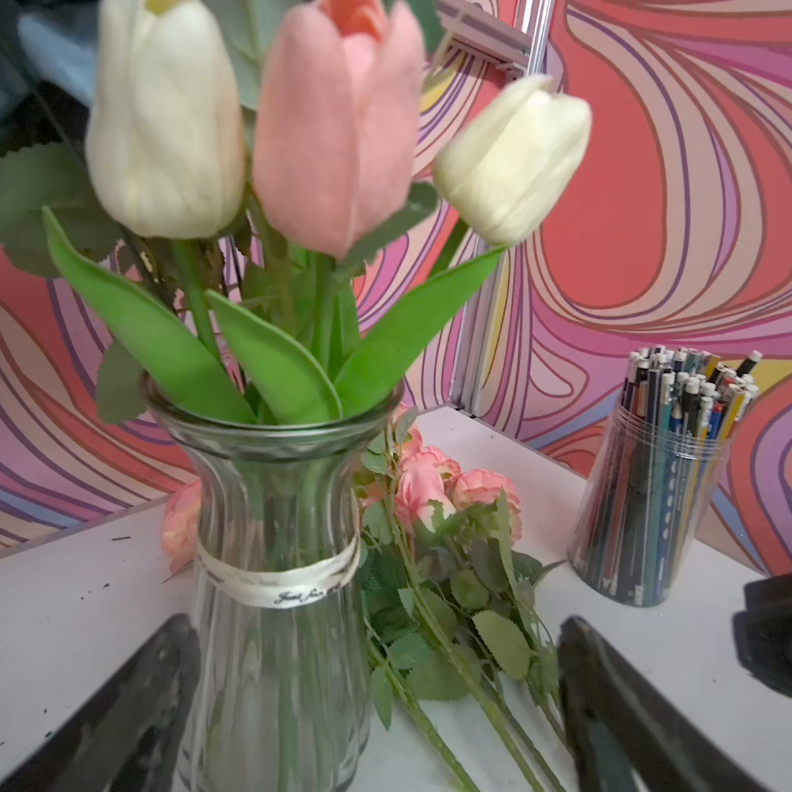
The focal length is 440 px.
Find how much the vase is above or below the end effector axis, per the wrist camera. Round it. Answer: Down by 13 cm
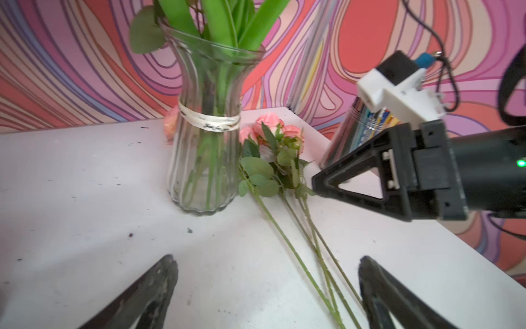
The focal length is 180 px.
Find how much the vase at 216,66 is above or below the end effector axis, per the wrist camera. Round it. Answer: Up by 9 cm
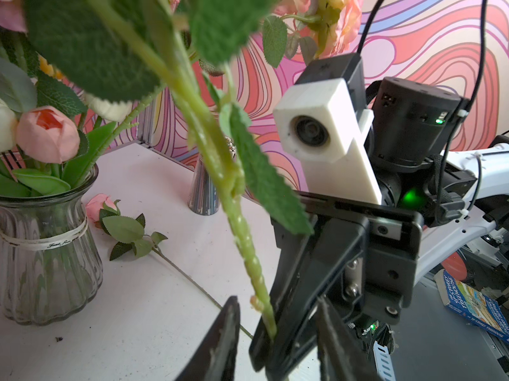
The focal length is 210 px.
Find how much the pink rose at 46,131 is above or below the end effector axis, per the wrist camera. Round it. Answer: Up by 5 cm
